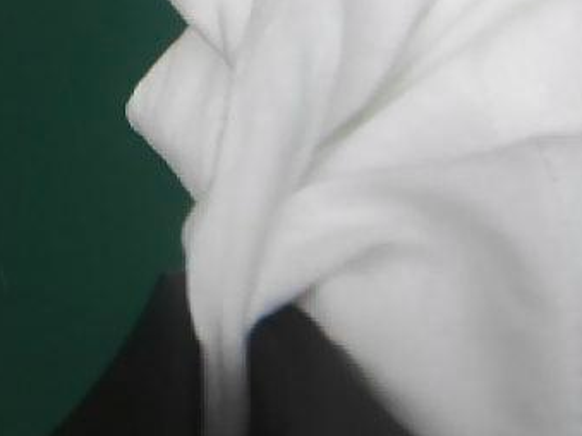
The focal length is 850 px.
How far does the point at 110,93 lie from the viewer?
0.301 metres

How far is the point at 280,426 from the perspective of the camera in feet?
0.271

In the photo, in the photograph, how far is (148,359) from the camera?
9.4 centimetres

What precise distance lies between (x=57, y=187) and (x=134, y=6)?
77 millimetres

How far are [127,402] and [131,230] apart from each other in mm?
210

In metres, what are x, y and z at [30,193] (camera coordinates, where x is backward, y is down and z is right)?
(-0.330, -0.009, -0.103)

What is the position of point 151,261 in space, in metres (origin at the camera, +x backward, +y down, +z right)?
(-0.285, 0.015, -0.046)

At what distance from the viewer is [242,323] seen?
0.103 metres

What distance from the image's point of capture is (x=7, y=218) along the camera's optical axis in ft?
1.111

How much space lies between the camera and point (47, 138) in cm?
32.4

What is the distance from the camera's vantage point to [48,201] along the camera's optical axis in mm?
322

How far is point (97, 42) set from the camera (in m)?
0.307

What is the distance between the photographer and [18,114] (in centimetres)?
33.6

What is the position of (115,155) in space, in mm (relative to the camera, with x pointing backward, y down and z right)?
(-299, -22, -62)

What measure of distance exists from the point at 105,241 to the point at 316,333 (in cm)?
21.1
